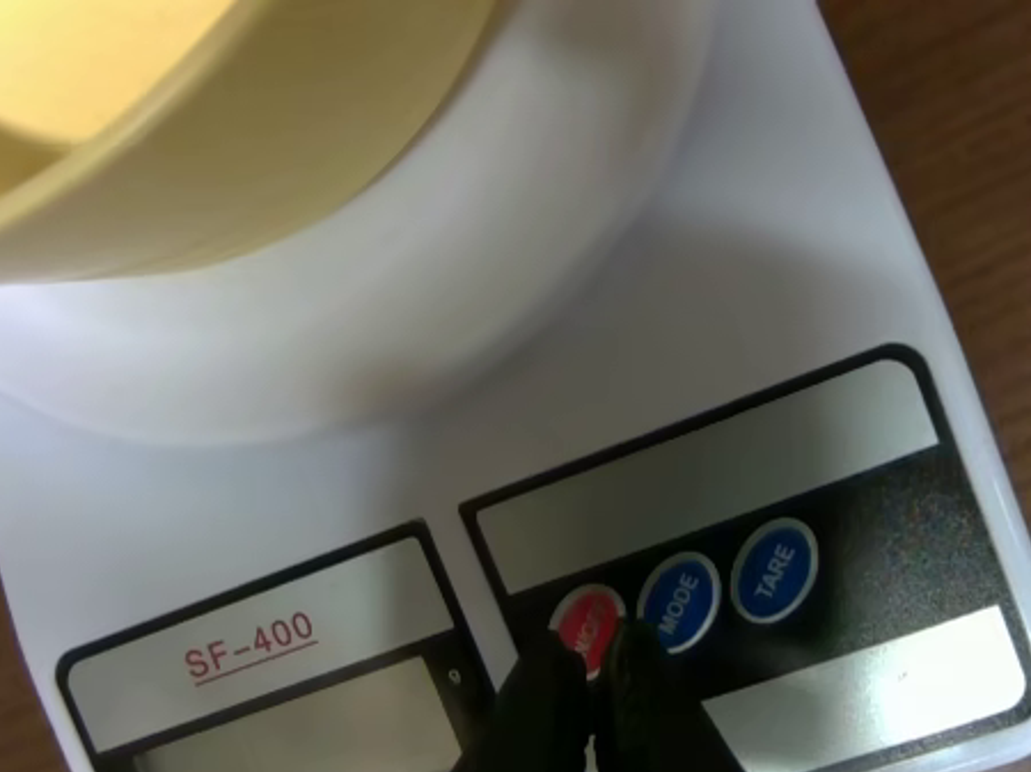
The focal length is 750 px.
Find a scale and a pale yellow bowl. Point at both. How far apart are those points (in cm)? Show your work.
Scale: at (711, 470), depth ~ 10.3 cm
Pale yellow bowl: at (303, 92), depth ~ 6.2 cm
Offset in the image plane ~ 5.4 cm
Depth offset = 10.3 - 6.2 = 4.1 cm
Distance = sqrt(offset in the image plane**2 + depth offset**2) = sqrt(5.4**2 + 4.1**2) = 6.8 cm
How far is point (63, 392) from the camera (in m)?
0.105
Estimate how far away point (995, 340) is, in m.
0.118
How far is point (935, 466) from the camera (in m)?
0.100
